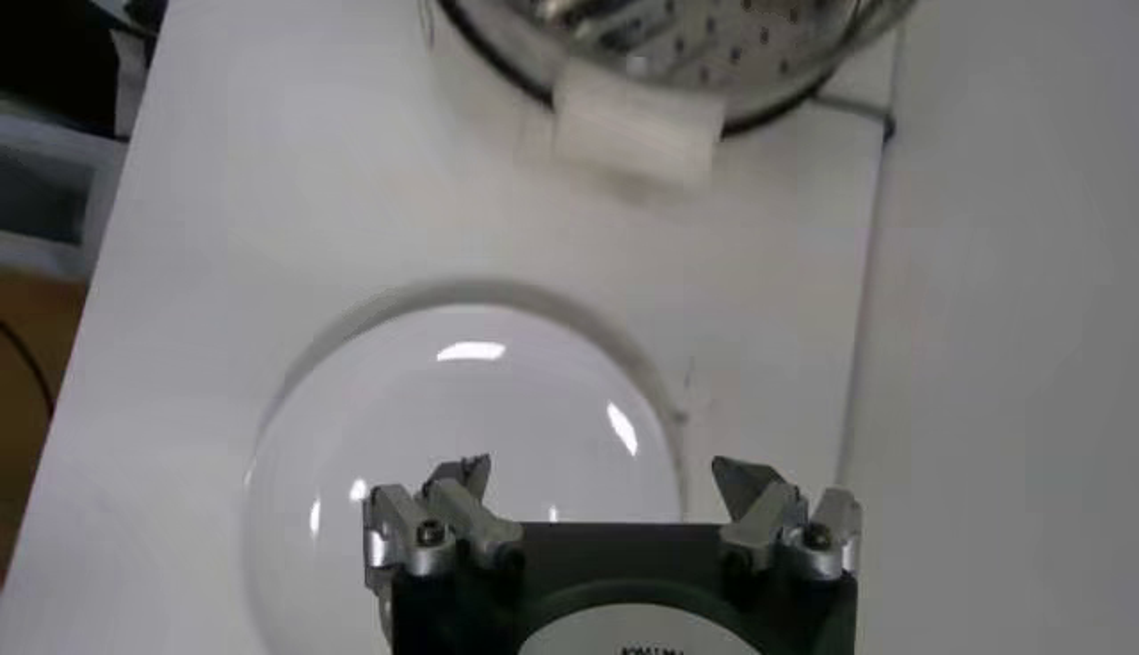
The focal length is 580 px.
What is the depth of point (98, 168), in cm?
85.7
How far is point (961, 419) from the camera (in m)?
0.405
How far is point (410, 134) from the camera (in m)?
0.452
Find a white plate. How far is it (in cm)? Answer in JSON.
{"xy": [465, 381], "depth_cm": 43.8}
